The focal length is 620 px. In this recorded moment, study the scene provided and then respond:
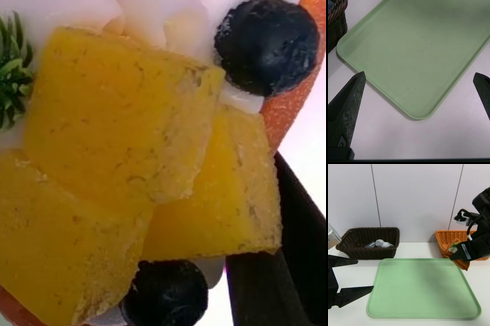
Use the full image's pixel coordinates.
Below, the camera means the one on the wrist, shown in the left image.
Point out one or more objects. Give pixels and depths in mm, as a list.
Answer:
- folded waffle (114, 126): 77 mm

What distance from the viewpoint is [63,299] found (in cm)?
8.3

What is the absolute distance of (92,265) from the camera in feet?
0.264

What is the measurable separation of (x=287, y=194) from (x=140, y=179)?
4.4cm

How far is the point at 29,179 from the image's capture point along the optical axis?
81 mm

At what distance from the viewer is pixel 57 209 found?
80 mm

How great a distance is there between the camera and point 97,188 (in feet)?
0.261

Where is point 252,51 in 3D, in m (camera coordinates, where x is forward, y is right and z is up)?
(0.088, 0.011, 0.015)

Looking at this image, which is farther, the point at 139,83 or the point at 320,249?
the point at 320,249

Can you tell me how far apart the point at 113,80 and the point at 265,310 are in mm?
47

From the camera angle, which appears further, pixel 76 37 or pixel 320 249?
pixel 320 249

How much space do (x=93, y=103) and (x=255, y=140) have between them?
0.082 ft

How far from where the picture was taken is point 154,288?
98 mm

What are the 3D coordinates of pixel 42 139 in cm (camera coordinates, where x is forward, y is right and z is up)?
(8.2, -1.6, 0.3)

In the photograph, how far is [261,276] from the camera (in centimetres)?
10.5

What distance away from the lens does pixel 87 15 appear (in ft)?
0.285
